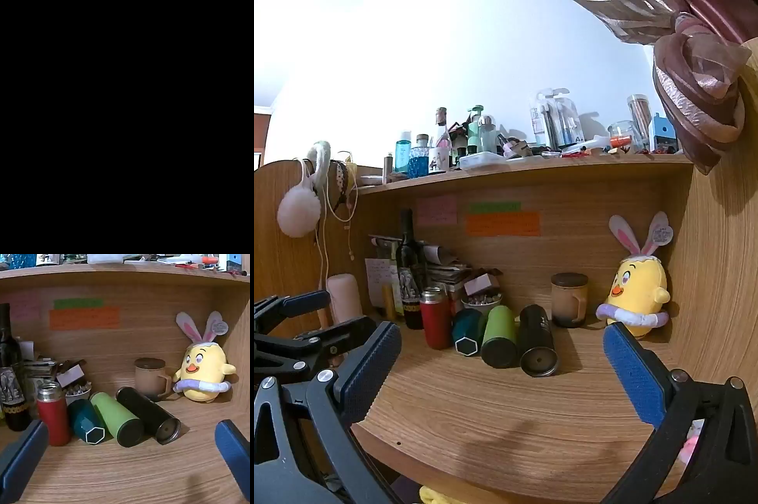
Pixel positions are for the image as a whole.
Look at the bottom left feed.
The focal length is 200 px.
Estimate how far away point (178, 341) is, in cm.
64.8
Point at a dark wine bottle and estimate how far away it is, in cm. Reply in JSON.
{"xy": [9, 369], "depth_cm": 36.9}
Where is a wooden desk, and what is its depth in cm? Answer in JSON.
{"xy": [119, 496], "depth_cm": 26.0}
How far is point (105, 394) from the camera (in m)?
0.500
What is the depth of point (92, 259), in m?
0.315
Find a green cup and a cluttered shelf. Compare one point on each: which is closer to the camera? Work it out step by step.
Green cup: pixel (116, 418), depth ≈ 39.3 cm
Cluttered shelf: pixel (100, 268), depth ≈ 33.6 cm
Comparison: 33.6 < 39.3
Answer: cluttered shelf
